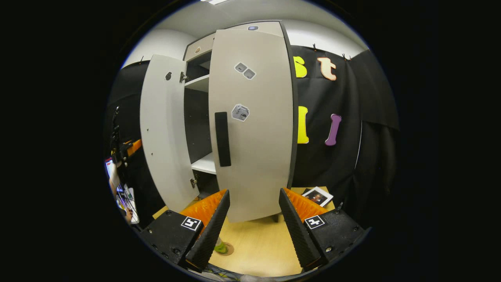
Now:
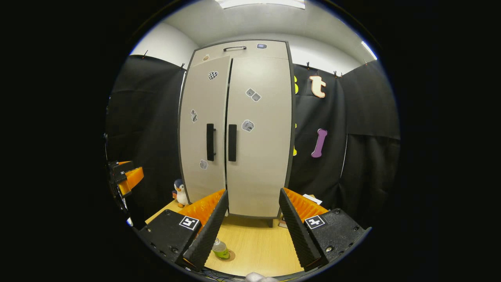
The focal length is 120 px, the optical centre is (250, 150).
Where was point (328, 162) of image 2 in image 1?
[343, 151]
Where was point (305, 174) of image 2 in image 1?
[318, 164]
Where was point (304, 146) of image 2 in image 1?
[316, 132]
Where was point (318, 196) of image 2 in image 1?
[331, 188]
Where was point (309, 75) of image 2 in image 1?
[316, 57]
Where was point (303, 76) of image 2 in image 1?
[310, 58]
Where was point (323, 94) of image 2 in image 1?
[334, 77]
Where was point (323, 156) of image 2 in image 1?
[338, 145]
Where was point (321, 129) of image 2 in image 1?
[335, 114]
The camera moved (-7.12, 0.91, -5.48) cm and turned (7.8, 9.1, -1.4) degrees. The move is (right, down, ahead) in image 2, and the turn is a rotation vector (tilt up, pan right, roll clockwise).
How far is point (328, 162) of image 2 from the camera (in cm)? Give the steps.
In image 1: (343, 151)
Lens distortion: too large to triangulate
Depth by eye ≈ 89.9 cm
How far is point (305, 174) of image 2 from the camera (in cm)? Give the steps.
In image 1: (318, 164)
Lens distortion: too large to triangulate
Depth by eye ≈ 94.1 cm
